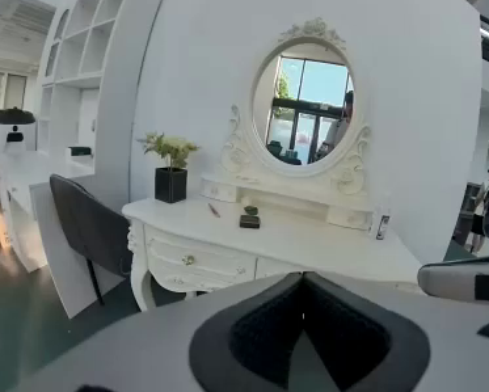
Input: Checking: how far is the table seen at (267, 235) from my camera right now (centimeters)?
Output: Around 59.8 cm.
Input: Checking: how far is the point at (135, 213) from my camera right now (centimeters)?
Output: Around 64.9 cm.
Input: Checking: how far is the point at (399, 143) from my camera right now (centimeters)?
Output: Around 65.3 cm.
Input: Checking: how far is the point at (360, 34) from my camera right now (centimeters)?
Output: Around 58.9 cm.
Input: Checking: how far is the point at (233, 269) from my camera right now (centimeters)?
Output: Around 58.5 cm.
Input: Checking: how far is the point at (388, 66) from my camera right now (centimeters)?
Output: Around 58.5 cm.
